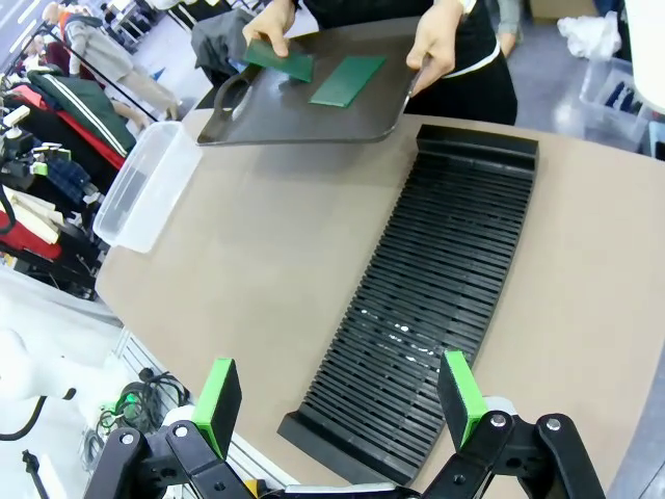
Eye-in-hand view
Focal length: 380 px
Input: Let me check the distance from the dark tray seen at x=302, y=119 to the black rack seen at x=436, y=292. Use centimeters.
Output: about 33.6cm
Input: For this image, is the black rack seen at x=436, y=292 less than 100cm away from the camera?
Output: yep
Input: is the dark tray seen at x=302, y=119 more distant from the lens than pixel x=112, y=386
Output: nope
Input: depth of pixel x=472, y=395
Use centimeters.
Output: about 11.2cm
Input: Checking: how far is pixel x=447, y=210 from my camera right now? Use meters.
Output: about 0.488m
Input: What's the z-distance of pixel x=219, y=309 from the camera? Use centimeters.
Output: about 65.1cm
